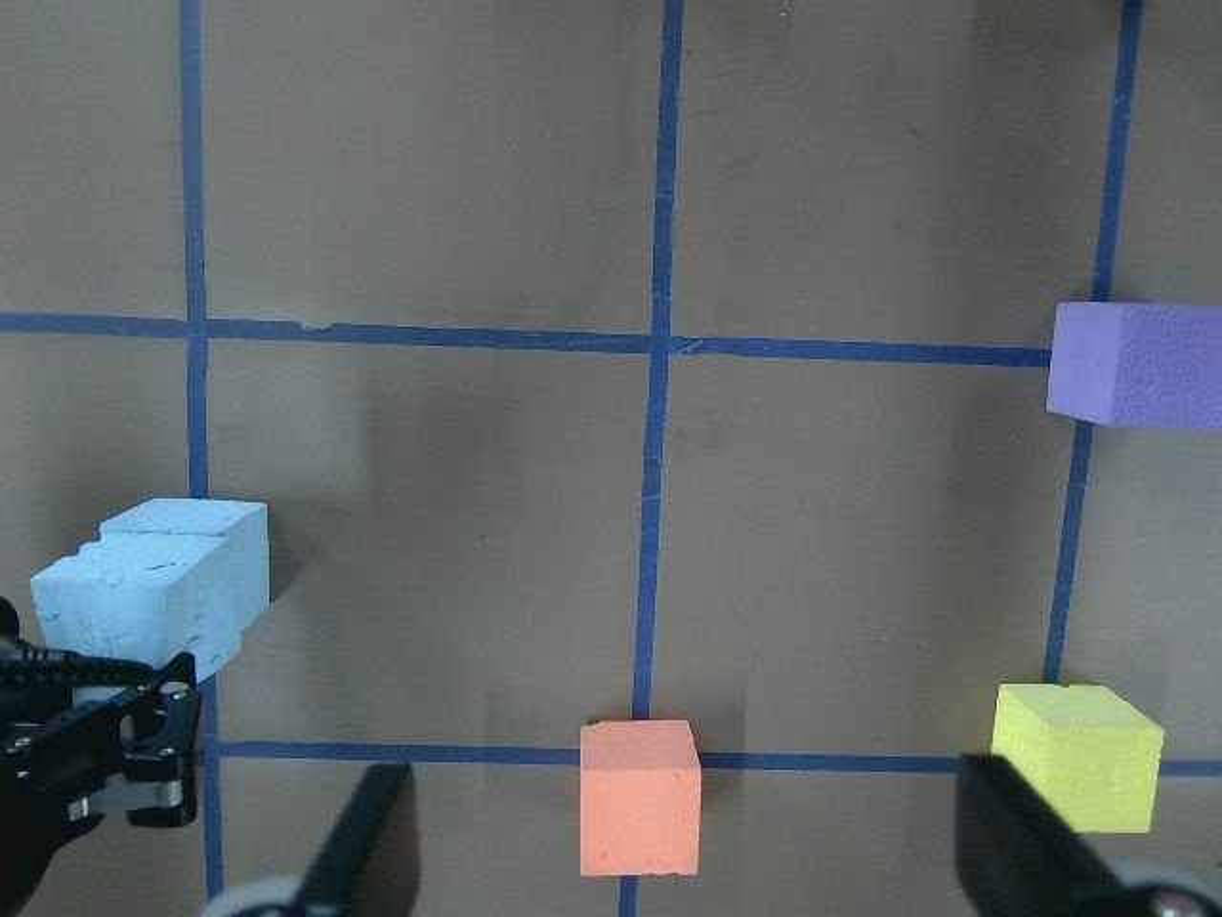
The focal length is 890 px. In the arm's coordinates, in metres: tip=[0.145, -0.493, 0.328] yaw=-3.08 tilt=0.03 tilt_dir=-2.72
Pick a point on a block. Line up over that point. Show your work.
Block: at (638, 765)
Going straight down, the gripper lands at: (621, 503)
Gap right in the image ≈ 0.005 m
Gap up in the image ≈ -0.132 m
Image right, in the arm's axes = (cos(yaw), sin(yaw)) = (cos(-3.08), sin(-3.08)) = (-0.998, -0.062)
Image up, in the arm's axes = (-sin(yaw), cos(yaw)) = (0.062, -0.998)
Move = gap right · image right + gap up · image up = 0.005 · (-0.998, -0.062) + (-0.132) · (0.062, -0.998) = (-0.013, 0.131) m
New position = tip + move = (0.145, -0.493) + (-0.013, 0.131) = (0.132, -0.362) m
Distance to move = √((-0.013)² + 0.131²) = 0.132 m
Already lined up (within 0.02 m)? 0.132 ≥ 0.02, so no
